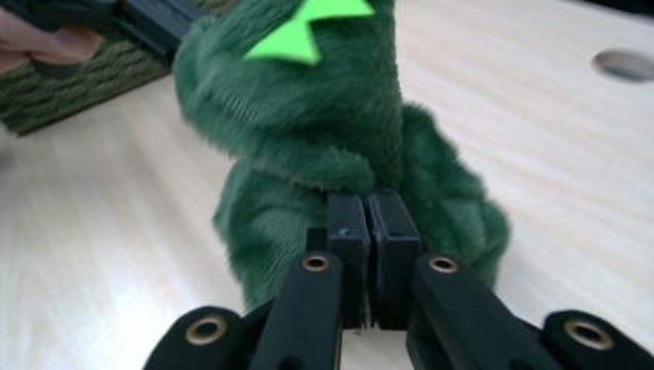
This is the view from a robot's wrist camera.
Estimate, in the real 3D scene, the distance from the spot at pixel (147, 255) to the spot at pixel (292, 154). Tell me briefly.

Roughly 160 mm in a straight line.

From where the camera is, is the spot at pixel (77, 47) the more distant one compared to the spot at pixel (429, 84)? Answer yes or no.

No.

closest to cam between the spot at pixel (565, 121) and the spot at pixel (252, 168)? Answer in a sentence.

The spot at pixel (252, 168) is the nearer one.

I need to know: is the spot at pixel (147, 255) over 480 mm from the camera? Answer yes or no.

No.

Need to know if the spot at pixel (634, 222) is further from the camera than the spot at pixel (292, 154). Answer yes or no.

Yes.

Estimate how far the spot at pixel (634, 222) lies from the spot at pixel (429, 84) in the physical scene. Answer in a sentence.

My estimate is 170 mm.

